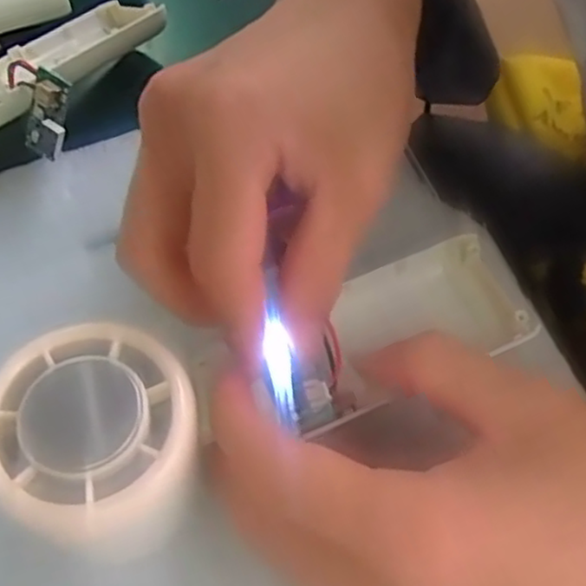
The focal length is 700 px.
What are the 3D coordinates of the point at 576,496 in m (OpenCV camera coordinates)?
(0.063, 0.045, 0.155)

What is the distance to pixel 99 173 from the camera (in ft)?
0.940

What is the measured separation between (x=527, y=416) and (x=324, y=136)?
8.9cm

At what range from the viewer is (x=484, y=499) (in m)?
0.159

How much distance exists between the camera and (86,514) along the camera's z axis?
0.560 ft

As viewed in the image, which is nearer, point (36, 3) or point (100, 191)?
point (100, 191)

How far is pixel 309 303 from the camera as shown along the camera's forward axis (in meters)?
0.200

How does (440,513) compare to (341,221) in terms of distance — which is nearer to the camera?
(440,513)

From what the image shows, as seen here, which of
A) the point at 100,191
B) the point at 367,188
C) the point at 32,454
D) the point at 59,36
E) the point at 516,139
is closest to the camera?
the point at 32,454

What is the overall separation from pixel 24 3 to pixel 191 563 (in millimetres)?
266

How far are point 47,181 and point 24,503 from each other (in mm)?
153

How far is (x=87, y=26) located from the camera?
1.058 ft

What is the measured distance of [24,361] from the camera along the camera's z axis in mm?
188

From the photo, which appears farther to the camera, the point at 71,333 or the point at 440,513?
the point at 71,333

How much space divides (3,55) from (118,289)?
0.408 ft

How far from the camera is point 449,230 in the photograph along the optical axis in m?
0.262

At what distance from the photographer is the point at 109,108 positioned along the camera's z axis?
0.329 metres

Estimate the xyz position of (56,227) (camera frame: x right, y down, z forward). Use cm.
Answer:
(-9.4, -2.6, 27.8)

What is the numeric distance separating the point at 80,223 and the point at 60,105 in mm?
46

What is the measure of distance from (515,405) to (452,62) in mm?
146

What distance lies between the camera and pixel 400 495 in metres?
0.164

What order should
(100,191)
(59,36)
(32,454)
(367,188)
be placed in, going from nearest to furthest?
1. (32,454)
2. (367,188)
3. (100,191)
4. (59,36)

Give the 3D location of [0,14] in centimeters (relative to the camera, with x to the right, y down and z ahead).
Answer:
(-13.9, -13.2, 32.6)
